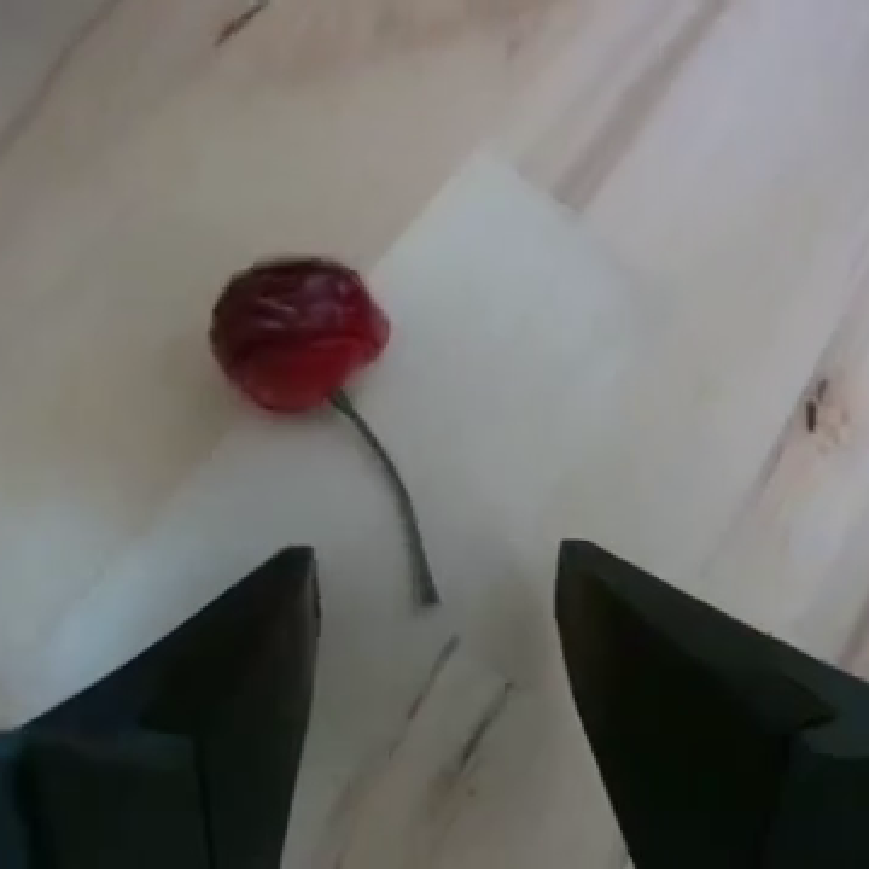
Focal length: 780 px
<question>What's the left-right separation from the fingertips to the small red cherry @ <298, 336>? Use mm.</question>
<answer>left by 18</answer>
